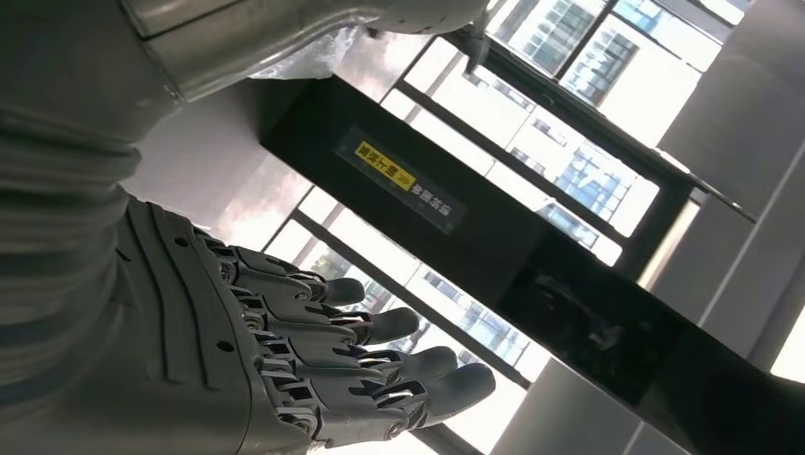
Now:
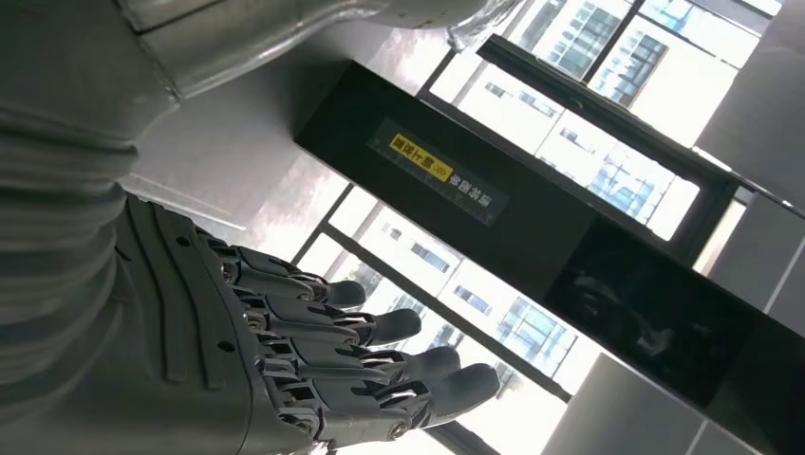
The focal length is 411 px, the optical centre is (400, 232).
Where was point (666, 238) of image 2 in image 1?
[627, 234]
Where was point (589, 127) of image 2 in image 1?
[560, 122]
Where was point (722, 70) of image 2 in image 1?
[686, 74]
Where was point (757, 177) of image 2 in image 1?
[711, 180]
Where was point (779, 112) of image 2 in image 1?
[734, 118]
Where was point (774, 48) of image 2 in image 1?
[734, 56]
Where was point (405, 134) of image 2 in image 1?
[371, 142]
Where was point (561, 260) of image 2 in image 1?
[513, 269]
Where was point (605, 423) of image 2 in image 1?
[561, 408]
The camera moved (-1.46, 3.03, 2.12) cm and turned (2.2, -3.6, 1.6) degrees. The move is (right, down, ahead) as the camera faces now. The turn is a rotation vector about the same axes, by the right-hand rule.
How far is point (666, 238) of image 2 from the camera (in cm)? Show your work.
Match in image 1: (627, 234)
Lens distortion: small
With the camera's turn undone = (627, 234) rotated by (-2.2, 3.6, -1.6) degrees = (662, 243)
Shift in y = 243 - 238 = 5 px, too small to triangulate
Estimated depth ≈ 230.0 cm
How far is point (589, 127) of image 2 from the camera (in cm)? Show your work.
Match in image 1: (560, 122)
Lens distortion: small
With the camera's turn undone = (560, 122) rotated by (-2.2, 3.6, -1.6) degrees = (586, 131)
Shift in y = 131 - 127 = 4 px, too small to triangulate
Estimated depth ≈ 252.2 cm
